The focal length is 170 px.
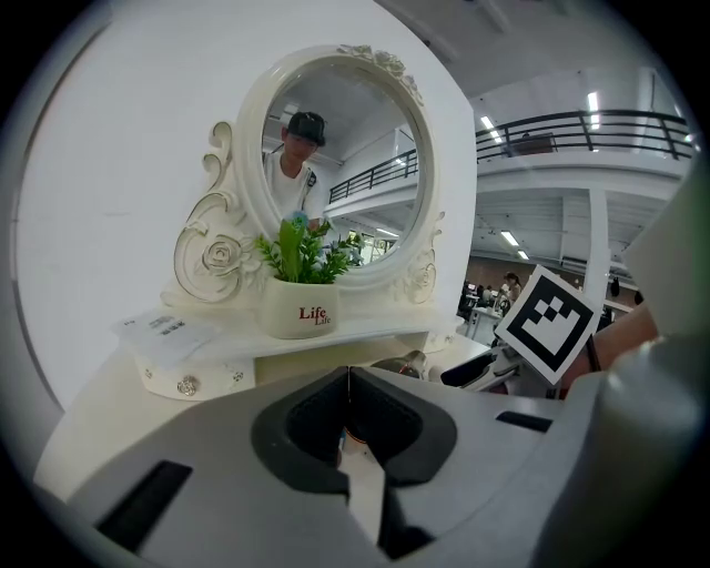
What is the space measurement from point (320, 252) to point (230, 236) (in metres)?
0.153

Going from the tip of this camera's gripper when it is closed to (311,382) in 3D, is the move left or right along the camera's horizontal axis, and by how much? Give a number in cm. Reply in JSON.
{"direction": "left", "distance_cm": 3.1}

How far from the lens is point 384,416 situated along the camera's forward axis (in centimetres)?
7.0

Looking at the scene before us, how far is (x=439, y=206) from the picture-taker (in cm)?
48.0

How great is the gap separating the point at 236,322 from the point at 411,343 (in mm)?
419

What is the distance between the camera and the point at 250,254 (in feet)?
0.849

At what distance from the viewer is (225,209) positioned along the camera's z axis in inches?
8.72

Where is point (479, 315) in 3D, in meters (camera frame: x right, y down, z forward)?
(2.653, 0.668, 2.988)

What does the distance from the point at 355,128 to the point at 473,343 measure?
136.54 inches

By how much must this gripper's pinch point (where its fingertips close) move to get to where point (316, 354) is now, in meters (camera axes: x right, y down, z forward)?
(-0.081, 0.089, 0.207)

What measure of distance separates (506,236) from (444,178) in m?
4.788

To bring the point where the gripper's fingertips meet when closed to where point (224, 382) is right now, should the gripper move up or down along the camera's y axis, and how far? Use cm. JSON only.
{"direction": "down", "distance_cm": 7.8}

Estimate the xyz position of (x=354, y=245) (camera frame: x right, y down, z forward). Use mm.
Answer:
(2, -60, 257)

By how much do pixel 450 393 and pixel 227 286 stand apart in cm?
32.2

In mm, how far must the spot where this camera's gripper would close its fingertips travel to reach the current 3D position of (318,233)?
199

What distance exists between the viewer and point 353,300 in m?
0.383

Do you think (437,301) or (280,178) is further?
(437,301)

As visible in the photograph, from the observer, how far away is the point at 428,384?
7.7cm

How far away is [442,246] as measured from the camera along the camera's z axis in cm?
53.5

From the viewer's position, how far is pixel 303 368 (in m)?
0.273

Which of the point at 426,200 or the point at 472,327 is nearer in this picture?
the point at 426,200

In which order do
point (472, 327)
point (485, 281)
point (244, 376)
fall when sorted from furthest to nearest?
point (485, 281)
point (472, 327)
point (244, 376)

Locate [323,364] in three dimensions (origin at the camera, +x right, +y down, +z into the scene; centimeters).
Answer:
(-5.7, 15.5, 29.9)

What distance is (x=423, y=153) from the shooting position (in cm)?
43.2

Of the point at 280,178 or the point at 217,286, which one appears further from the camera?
the point at 280,178

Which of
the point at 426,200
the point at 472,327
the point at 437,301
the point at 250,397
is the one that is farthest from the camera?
the point at 472,327

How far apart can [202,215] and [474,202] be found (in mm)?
1022
